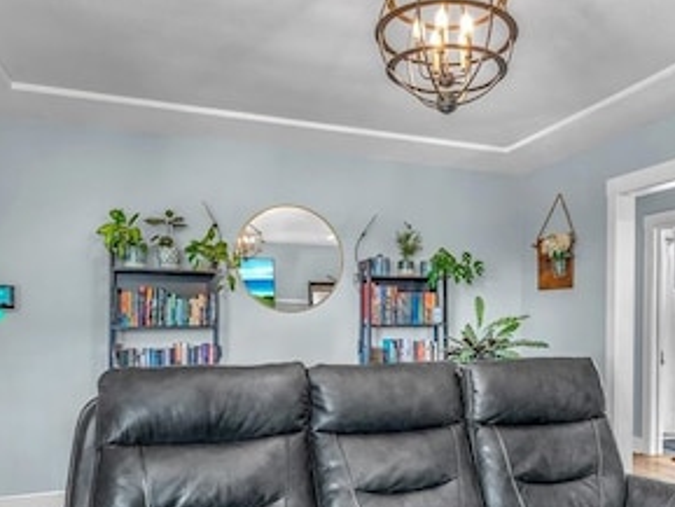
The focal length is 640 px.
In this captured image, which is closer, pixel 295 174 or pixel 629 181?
pixel 629 181

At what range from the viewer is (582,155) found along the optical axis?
4.62 m

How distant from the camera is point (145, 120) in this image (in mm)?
4428

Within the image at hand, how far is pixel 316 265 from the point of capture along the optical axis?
4.82m

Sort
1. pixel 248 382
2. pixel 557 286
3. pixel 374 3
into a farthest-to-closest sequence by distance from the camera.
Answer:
pixel 557 286 > pixel 374 3 > pixel 248 382

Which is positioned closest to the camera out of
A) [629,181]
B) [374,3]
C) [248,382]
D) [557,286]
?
[248,382]

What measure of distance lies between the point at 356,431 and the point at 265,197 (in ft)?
9.53

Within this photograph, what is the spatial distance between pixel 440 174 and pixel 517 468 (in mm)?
3400

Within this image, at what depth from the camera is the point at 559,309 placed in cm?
483

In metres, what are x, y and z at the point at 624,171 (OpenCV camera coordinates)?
(1.91, -0.54, 4.12)

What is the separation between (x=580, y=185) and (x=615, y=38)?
1.76 metres

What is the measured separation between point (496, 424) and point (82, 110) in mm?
3242

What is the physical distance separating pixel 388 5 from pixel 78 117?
2.84m

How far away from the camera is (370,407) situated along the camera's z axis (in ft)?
6.95

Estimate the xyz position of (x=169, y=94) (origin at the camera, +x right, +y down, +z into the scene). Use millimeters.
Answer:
(-916, -872, 4070)

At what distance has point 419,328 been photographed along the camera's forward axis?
500 centimetres

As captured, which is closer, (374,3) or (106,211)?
(374,3)

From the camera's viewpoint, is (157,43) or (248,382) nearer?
(248,382)

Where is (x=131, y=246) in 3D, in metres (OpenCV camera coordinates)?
(-1.23, -0.01, 4.29)

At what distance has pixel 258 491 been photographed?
6.25 feet

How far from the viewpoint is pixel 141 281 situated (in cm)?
452

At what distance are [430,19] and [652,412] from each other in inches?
163

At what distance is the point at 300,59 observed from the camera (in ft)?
11.5
